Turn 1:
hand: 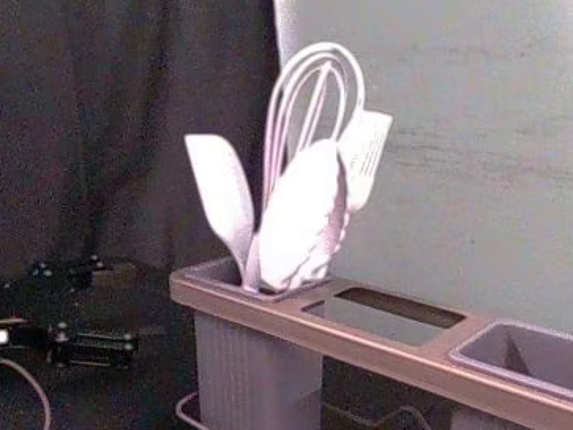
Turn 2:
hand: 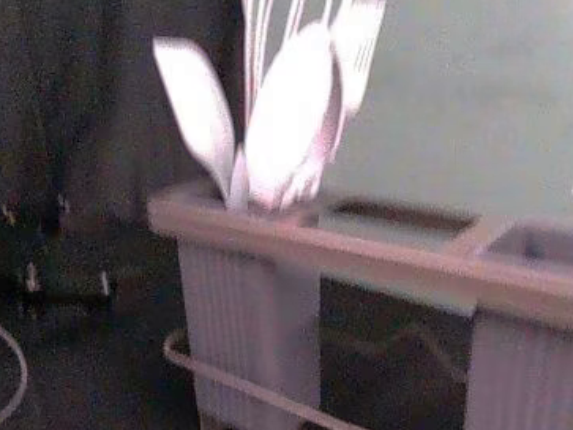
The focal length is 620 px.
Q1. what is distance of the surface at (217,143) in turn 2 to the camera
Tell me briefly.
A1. Roughly 12.4 inches.

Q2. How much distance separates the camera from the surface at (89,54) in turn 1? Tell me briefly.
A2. Somewhere near 33.8 inches.

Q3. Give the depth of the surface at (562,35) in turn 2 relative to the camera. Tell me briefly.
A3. Roughly 27.9 inches from the viewpoint.

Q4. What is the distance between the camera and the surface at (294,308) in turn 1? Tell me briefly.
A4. The camera is 11.1 inches from the surface at (294,308) in turn 1.

